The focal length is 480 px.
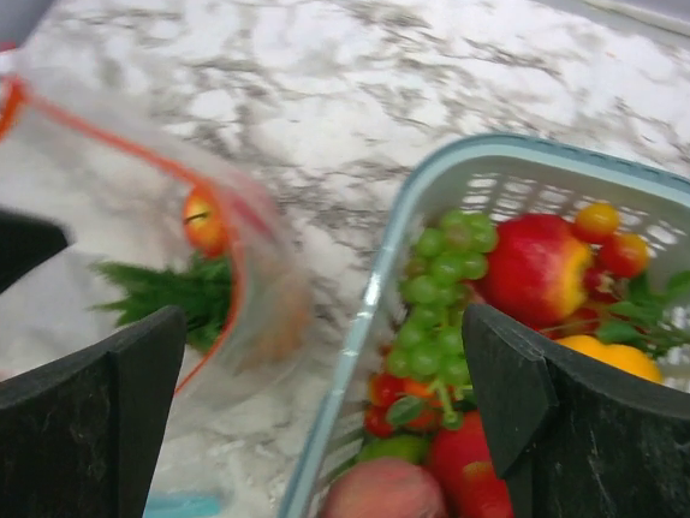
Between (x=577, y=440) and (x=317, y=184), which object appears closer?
(x=577, y=440)

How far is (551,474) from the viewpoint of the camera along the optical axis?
0.091 meters

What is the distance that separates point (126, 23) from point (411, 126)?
0.363 m

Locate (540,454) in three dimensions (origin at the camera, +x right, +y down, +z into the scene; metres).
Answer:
(0.040, 0.040, 0.095)

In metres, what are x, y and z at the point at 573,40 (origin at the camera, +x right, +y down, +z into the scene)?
(0.235, -0.225, 0.480)

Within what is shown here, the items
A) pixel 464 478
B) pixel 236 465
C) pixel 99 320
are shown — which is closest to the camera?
pixel 464 478

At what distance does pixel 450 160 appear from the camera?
27.4cm

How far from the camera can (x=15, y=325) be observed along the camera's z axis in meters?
0.468

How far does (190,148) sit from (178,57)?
0.426 feet

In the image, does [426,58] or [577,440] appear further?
[426,58]

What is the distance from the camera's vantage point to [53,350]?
1.498 ft

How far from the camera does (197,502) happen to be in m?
0.402

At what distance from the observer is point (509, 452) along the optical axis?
112 mm

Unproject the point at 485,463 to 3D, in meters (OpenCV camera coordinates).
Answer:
(0.080, 0.117, 0.271)

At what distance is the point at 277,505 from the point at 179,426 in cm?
10.9

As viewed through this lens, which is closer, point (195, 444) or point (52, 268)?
point (195, 444)

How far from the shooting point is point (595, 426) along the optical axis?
2.94 inches

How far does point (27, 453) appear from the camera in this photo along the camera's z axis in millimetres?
74

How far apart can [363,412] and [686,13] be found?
1.658ft

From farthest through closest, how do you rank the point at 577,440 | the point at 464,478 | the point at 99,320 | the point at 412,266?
1. the point at 99,320
2. the point at 412,266
3. the point at 464,478
4. the point at 577,440

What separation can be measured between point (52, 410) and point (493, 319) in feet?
0.334

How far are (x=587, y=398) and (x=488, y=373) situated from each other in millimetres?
49

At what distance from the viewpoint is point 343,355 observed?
0.261 metres
